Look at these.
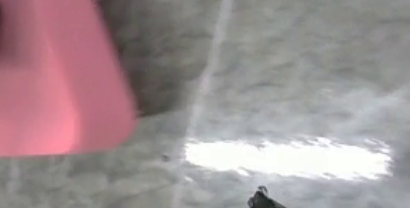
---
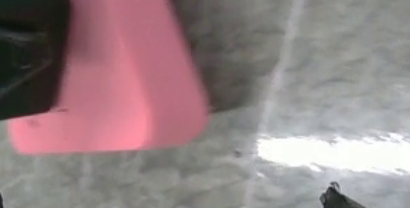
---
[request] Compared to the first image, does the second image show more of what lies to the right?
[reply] no
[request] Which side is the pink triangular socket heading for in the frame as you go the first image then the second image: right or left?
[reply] right
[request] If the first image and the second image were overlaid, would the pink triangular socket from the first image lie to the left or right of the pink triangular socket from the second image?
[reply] left
